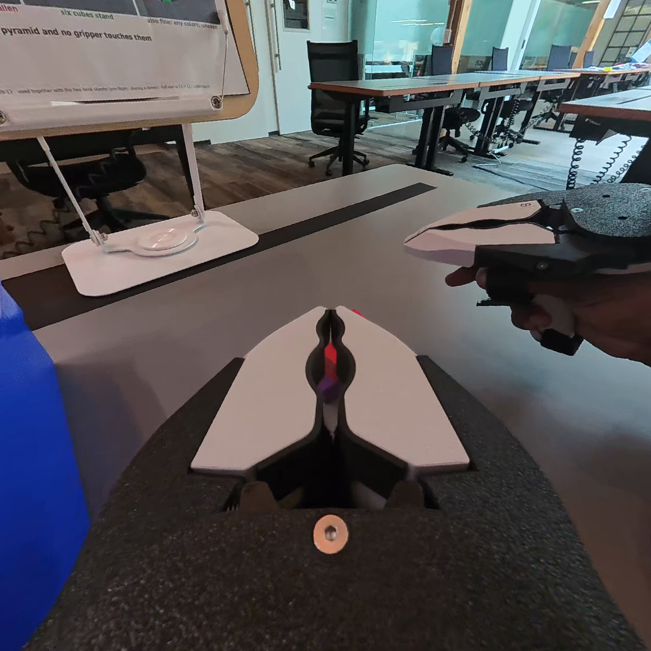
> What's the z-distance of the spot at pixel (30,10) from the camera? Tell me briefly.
Somewhere near 24.9 cm.
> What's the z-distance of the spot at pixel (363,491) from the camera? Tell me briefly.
Somewhere near 17.9 cm.
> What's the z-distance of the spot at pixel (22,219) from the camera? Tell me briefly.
Somewhere near 223.5 cm.
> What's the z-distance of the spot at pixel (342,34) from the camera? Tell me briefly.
Somewhere near 452.5 cm.
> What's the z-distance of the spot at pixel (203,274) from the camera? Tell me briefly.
Somewhere near 36.8 cm.
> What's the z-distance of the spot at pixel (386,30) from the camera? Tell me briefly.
Somewhere near 441.9 cm.
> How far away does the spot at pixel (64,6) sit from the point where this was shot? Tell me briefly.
About 25.9 cm from the camera.
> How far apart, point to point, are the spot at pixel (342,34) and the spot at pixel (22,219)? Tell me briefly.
Just about 496.4 cm.
